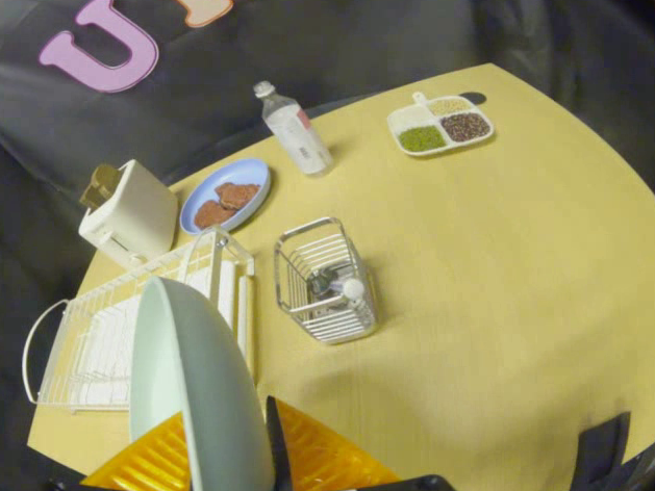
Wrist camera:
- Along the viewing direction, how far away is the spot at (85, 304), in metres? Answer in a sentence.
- In camera coordinates, the spot at (85, 304) has a depth of 0.579 metres.
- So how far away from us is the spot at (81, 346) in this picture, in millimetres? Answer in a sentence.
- From the lens, the spot at (81, 346) is about 516 millimetres away.
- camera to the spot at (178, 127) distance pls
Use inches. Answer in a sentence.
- The camera is separated from the spot at (178, 127) by 31.4 inches.
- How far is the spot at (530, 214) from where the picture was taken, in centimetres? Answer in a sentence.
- The spot at (530, 214) lies at roughly 34.8 centimetres from the camera.
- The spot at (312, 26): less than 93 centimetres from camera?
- yes
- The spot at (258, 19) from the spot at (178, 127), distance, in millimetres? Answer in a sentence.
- In the real scene, the spot at (258, 19) and the spot at (178, 127) are separated by 403 millimetres, point to point.
